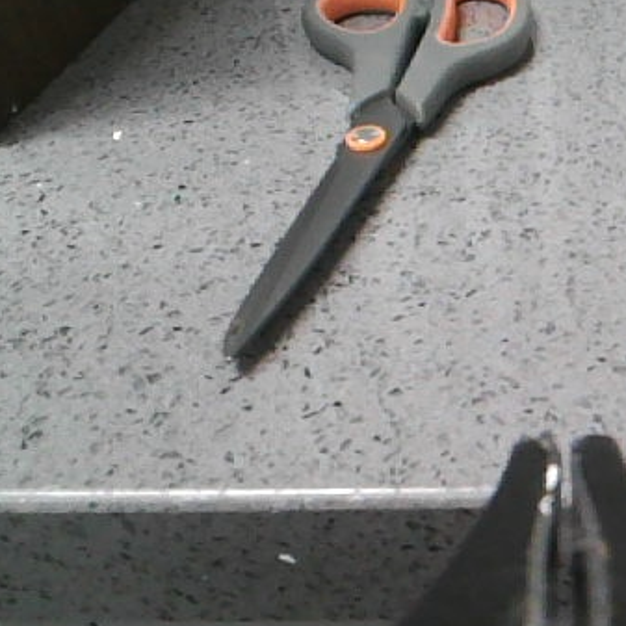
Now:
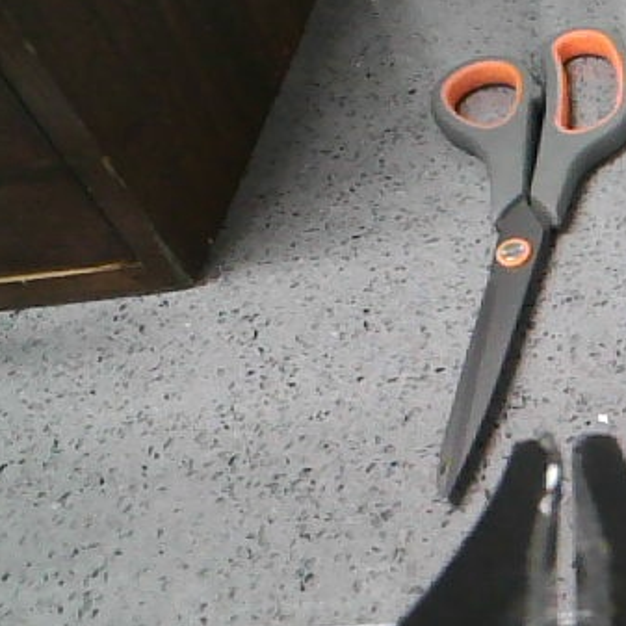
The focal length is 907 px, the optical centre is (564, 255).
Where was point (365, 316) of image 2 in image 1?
[179, 191]
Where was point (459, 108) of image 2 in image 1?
[334, 21]
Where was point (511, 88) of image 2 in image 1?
[395, 11]
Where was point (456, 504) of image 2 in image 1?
[244, 372]
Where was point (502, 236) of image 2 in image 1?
[356, 124]
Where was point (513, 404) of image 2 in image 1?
[337, 281]
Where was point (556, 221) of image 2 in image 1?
[420, 120]
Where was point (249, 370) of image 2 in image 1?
[24, 230]
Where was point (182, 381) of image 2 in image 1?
out of view
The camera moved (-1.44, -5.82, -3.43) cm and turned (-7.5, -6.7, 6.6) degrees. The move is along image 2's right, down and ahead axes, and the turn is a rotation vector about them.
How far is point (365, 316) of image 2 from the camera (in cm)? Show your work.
Same point in image 1: (179, 191)
Lens distortion: small
With the camera's turn undone = (179, 191) rotated by (7.5, 6.7, -6.6) degrees = (283, 113)
Disparity in y = 113 - 316 = -203 px
Pixels from centre = 113 - 255 = -142 px
Depth = (focal length * move down - pixels from centre * move ahead) / disparity = (907 * (-5.82) - (-142) * (-3.43)) / (-203) = (-5278.74 - 487.06) / (-203) = -5765.8 / (-203) = 28.4 cm
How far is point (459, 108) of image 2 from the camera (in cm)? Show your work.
Same point in image 1: (334, 21)
Lens distortion: small
With the camera's turn undone = (334, 21) rotated by (7.5, 6.7, -6.6) degrees = (404, -80)
Disparity in y = -80 - 108 = -188 px
Pixels from centre = -80 - 255 = -335 px
Depth = (focal length * move down - pixels from centre * move ahead) / disparity = (907 * (-5.82) - (-335) * (-3.43)) / (-188) = (-5278.74 - 1149.05) / (-188) = -6427.79 / (-188) = 34.2 cm
